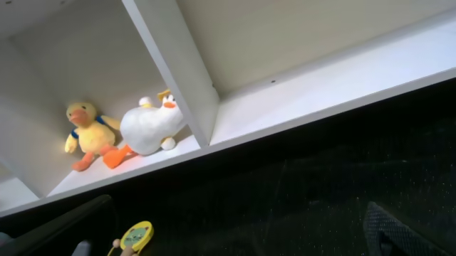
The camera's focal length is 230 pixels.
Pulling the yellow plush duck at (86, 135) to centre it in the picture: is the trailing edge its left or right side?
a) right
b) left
b)
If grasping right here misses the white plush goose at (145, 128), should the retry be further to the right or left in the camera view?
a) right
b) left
b)
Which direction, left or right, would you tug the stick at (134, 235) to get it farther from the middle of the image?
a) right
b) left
b)
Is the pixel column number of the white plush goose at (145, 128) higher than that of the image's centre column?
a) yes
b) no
b)
